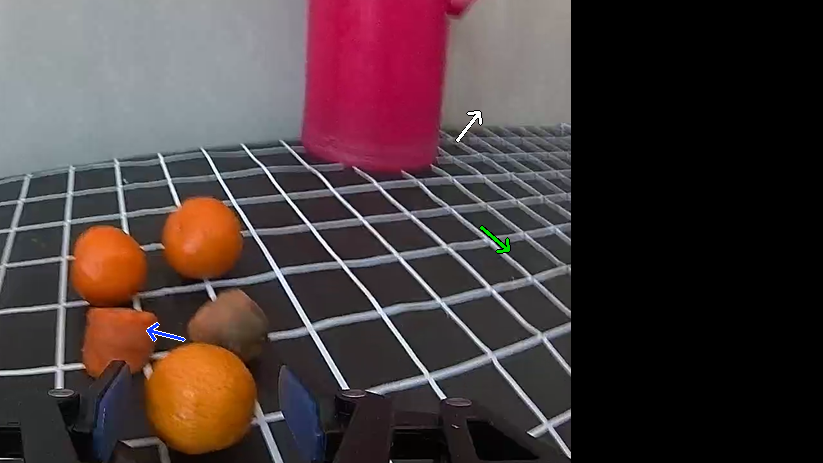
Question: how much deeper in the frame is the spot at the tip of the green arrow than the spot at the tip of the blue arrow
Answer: approx. 11.2 cm

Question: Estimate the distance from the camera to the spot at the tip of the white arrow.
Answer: approx. 58.1 cm

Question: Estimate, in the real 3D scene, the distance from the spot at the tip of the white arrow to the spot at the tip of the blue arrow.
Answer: approx. 53.8 cm

